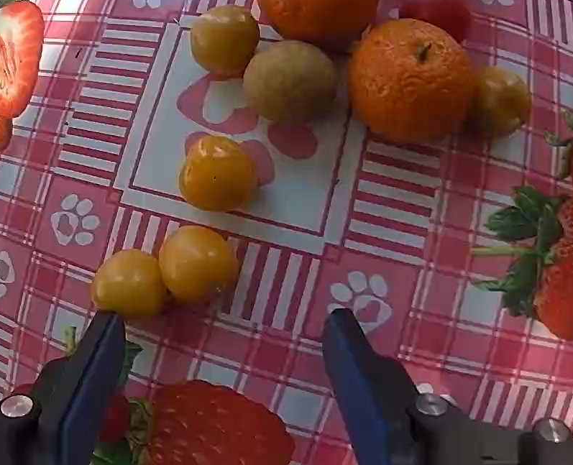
- distance pixel [569, 323] and pixel [133, 164]
Give it in cm.
- Estimated: 15.8 cm.
- pixel [408, 215] vs pixel [387, 435], which is further away
- Farther: pixel [408, 215]
- Estimate the distance from the camera to pixel [403, 294]. Give it in cm.
- Maybe 13.0 cm.
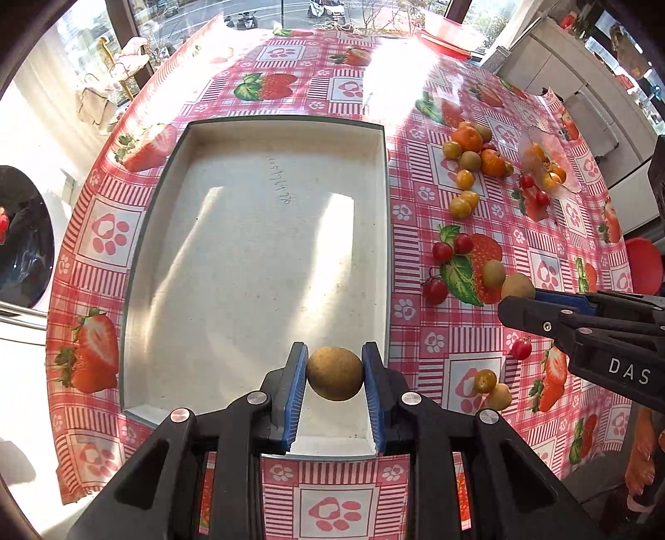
- distance pixel [262, 116] and pixel [275, 323]
Give it in cm.
- Estimated: 20.1 cm.
- pixel [302, 178] vs pixel [288, 320], which is further away
- Farther: pixel [302, 178]
- Estimate the distance from the camera to pixel [530, 432]. Give it in cm.
- Maybe 19.6 cm.
